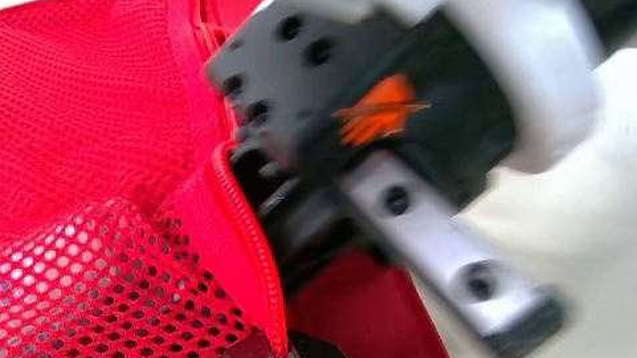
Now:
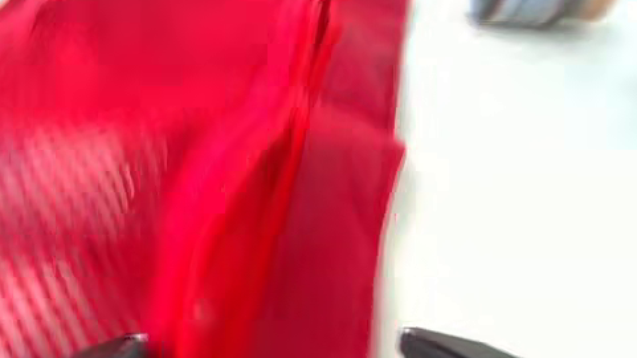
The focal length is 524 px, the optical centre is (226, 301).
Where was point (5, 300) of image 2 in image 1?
out of view
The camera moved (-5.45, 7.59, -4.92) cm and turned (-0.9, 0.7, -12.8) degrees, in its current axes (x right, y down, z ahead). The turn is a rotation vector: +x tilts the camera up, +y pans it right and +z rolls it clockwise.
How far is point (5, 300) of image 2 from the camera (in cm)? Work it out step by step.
Same point in image 1: out of view, so can't triangulate
Depth by eye ≈ 12.3 cm
